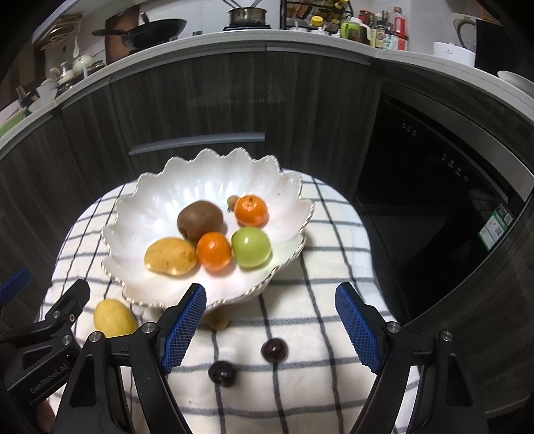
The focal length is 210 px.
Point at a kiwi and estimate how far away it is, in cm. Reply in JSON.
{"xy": [201, 217], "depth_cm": 25.1}
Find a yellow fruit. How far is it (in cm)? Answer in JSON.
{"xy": [113, 318], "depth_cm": 15.8}
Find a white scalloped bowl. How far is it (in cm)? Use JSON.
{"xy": [147, 214], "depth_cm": 29.3}
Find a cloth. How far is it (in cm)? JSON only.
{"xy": [317, 392], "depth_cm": 15.8}
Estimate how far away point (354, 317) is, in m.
0.083
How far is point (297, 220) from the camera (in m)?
0.254
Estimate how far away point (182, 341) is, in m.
0.074
